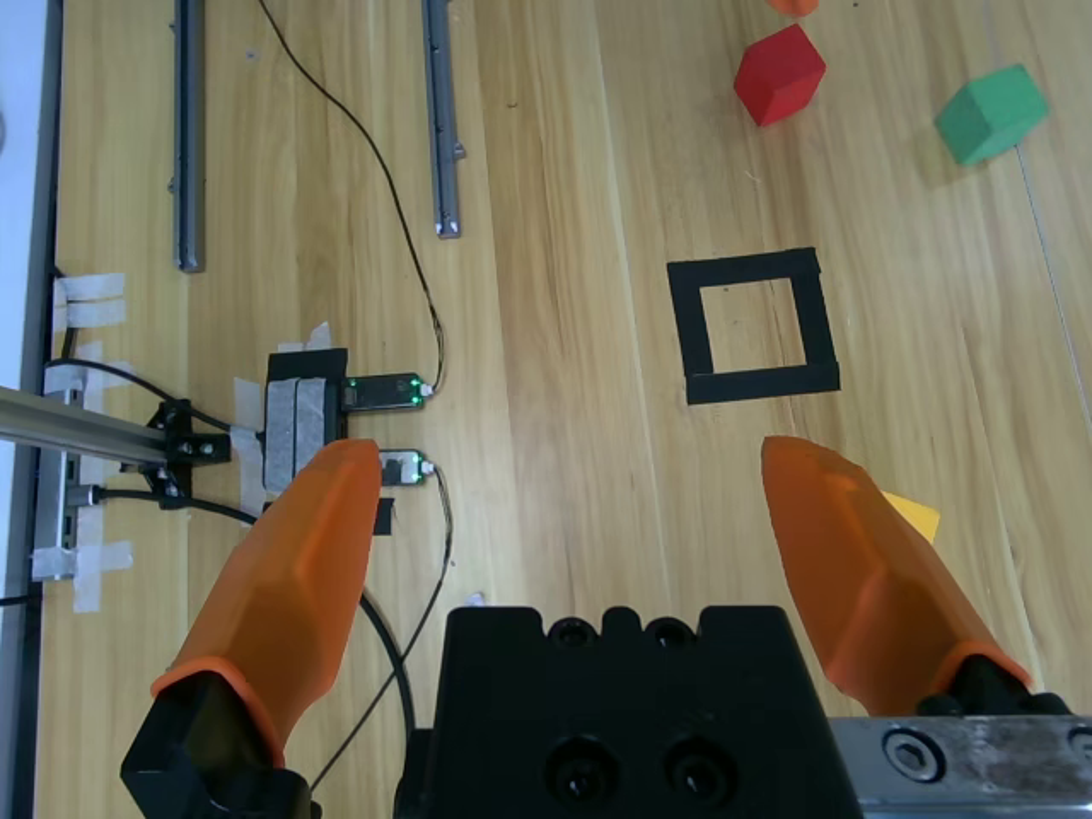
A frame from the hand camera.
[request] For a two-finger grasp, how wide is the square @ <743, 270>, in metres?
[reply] 0.103 m
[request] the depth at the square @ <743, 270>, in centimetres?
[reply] 46.2 cm
